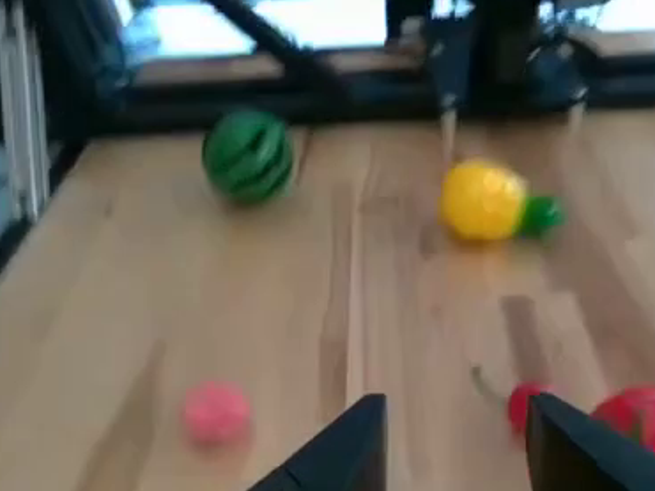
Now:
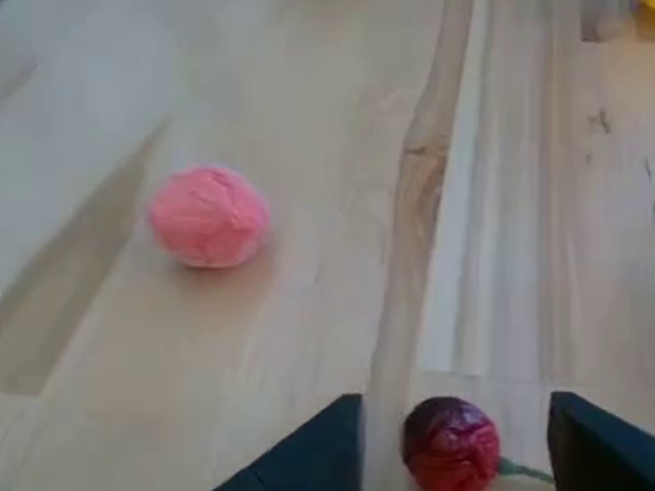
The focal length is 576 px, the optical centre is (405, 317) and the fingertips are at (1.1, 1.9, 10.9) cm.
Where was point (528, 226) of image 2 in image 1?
[398, 385]
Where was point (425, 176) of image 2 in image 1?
[336, 359]
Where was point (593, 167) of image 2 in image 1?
[432, 342]
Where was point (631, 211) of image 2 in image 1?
[453, 368]
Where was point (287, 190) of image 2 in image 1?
[252, 383]
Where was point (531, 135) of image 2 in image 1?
[396, 325]
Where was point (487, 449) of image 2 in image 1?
out of view
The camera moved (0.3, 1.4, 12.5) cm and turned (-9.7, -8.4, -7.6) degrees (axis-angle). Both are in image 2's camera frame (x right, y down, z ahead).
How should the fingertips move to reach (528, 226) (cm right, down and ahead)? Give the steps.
Same point in image 1: (398, 385)
Lens distortion: small
Without the rotation = (398, 385) rotated by (9.7, 8.4, 7.6) degrees = (480, 292)
Parallax in y = 292 - 226 = 66 px
Pixels from centre = 292 - 317 = -25 px
Depth = (focal length * move down - pixels from centre * move ahead) / parallax = (576 * 1.4 - (-25) * 12.5) / 66 = (806.4 - (-312.5)) / 66 = 1118.9 / 66 = 17.0 cm
Right of the camera = (x - centre x) * depth / focal length = (528 - 405) * 17.0 / 576 = 3.6 cm
Down from the camera = (y - centre y) * depth / focal length = (226 - 317) * 17.0 / 576 = -2.7 cm
From the fingertips = (right, down, depth) - fingertips = (3.6, -2.7, 17.0) - (1.1, 1.9, 10.9) = (2.5, -4.6, 6.1) cm
Between the fingers? no
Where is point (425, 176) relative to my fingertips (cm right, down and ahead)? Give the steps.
Same point in image 1: (336, 359)
Lens distortion: small
Without the rotation = (336, 359) rotated by (9.7, 8.4, 7.6) degrees = (422, 258)
Parallax in y = 258 - 176 = 82 px
Pixels from centre = 258 - 317 = -59 px
Depth = (focal length * move down - pixels from centre * move ahead) / parallax = (576 * 1.4 - (-59) * 12.5) / 82 = (806.4 - (-737.5)) / 82 = 1543.9 / 82 = 18.8 cm
Right of the camera = (x - centre x) * depth / focal length = (425 - 405) * 18.8 / 576 = 0.7 cm
Down from the camera = (y - centre y) * depth / focal length = (176 - 317) * 18.8 / 576 = -4.6 cm
From the fingertips = (right, down, depth) - fingertips = (0.7, -4.6, 18.8) - (1.1, 1.9, 10.9) = (-0.4, -6.5, 7.9) cm
Between the fingers? no
